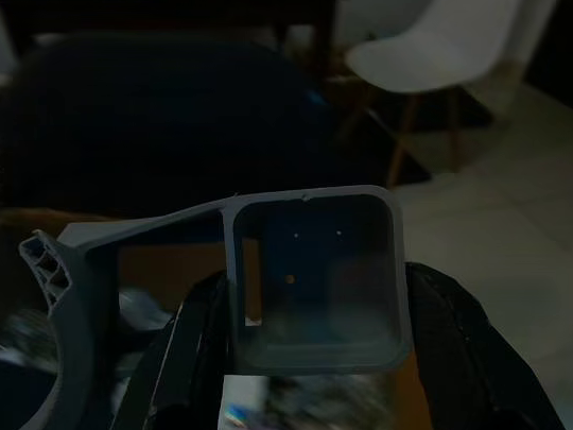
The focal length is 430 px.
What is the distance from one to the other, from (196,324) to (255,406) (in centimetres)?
35.1

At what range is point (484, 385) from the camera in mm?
69

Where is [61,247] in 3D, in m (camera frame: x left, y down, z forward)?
(0.049, 0.007, 0.094)

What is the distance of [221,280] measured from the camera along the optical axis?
0.328 feet

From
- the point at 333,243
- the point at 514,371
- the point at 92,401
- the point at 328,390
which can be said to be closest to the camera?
the point at 514,371

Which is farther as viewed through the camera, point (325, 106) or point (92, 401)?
point (325, 106)

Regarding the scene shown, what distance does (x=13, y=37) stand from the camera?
0.811 m

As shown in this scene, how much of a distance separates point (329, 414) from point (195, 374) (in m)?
0.380

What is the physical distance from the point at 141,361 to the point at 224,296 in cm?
2.7

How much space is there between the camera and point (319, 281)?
115 millimetres

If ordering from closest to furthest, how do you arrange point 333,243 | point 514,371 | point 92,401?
1. point 514,371
2. point 92,401
3. point 333,243

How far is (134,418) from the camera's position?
66 mm

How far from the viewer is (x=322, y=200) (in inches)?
4.15

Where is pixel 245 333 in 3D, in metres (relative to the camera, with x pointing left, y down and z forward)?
(0.010, 0.030, 0.108)

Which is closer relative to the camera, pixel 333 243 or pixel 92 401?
pixel 92 401

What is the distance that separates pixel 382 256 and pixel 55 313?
0.245 ft

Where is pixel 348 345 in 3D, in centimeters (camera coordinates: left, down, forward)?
(-1.6, 3.3, 11.1)

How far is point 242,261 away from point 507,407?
0.212ft

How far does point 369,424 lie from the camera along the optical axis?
1.380ft

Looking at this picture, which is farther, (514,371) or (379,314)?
(379,314)

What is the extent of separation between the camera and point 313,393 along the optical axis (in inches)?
16.50

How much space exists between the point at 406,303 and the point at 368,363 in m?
0.017

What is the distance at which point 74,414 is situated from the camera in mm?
88
